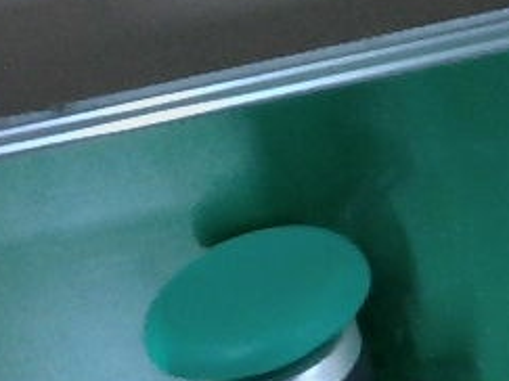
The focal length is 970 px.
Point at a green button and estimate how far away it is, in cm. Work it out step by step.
Pixel: (277, 292)
Edges: (147, 350), (363, 258)
Span in the image = √((363 - 147)² + (350 - 258)²) = 235 px
True span ≈ 4.0 cm
Distance = focal length · true span / span in the image = 970 · 4.0 / 235 = 16.5 cm
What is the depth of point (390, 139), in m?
0.172
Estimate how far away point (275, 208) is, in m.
0.176
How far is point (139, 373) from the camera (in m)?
0.186
